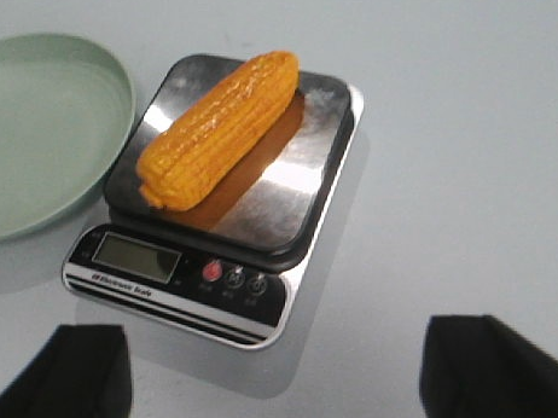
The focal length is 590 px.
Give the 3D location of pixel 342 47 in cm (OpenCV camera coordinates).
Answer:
(5.0, -12.7, 47.0)

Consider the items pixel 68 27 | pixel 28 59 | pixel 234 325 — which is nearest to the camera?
pixel 234 325

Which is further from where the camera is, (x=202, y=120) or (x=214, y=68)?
(x=214, y=68)

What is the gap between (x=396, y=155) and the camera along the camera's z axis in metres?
0.41

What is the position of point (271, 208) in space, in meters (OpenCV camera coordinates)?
(-0.005, 0.000, 0.356)

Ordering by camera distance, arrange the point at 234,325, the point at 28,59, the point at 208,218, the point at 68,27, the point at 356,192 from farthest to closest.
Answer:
the point at 68,27 > the point at 28,59 > the point at 356,192 > the point at 208,218 > the point at 234,325

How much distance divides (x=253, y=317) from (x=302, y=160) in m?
0.10

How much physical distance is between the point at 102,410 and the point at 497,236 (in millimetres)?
325

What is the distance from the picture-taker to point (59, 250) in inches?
15.87

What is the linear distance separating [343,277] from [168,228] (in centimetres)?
11.3

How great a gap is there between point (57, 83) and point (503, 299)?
1.199 feet

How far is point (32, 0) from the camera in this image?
55.1cm

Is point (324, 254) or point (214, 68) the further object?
point (214, 68)

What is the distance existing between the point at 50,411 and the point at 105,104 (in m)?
0.40

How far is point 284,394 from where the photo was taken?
0.34 m

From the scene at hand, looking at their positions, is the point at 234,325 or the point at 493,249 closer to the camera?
the point at 234,325

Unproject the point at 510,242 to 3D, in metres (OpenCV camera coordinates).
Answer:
(0.141, 0.020, 0.369)

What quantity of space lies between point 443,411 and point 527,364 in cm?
1.6

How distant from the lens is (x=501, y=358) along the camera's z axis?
0.10 m

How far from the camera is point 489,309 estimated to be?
0.35 m

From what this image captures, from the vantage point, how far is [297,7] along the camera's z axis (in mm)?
502

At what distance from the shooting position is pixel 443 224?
38.0 cm

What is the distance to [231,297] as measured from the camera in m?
0.34
